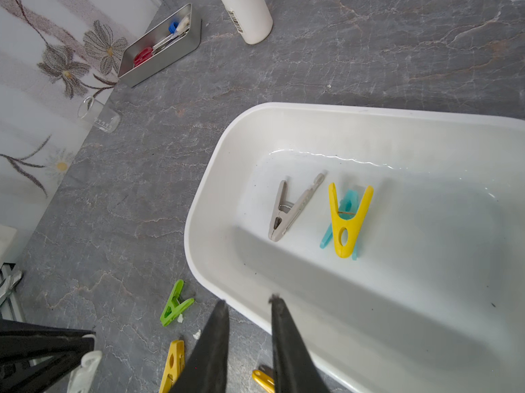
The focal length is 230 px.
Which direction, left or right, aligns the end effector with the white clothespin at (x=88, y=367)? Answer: left
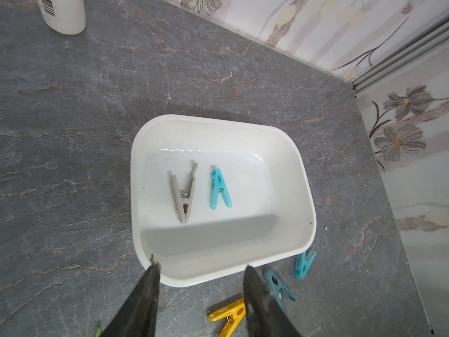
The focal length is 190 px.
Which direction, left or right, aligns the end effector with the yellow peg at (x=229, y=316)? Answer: right
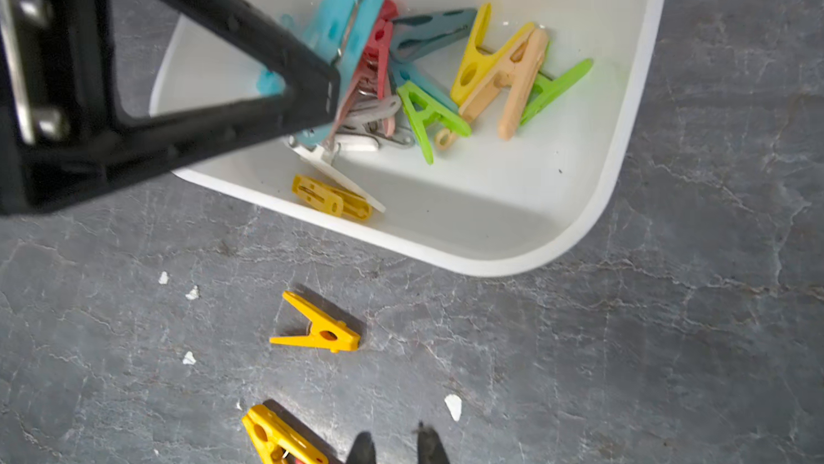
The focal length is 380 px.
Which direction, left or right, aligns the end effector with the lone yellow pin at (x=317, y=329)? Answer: left
